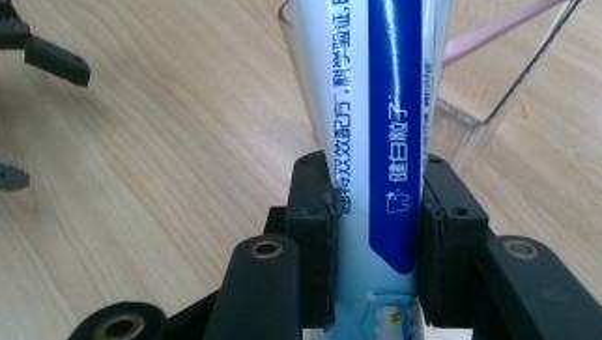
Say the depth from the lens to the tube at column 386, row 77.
74 millimetres
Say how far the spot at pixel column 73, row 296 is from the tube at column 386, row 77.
251 millimetres
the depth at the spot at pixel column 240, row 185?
271 millimetres
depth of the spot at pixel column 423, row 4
72 millimetres
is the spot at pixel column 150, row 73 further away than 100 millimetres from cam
Yes
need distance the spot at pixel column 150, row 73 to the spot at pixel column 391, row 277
299 millimetres
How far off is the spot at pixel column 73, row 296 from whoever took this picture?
253 millimetres
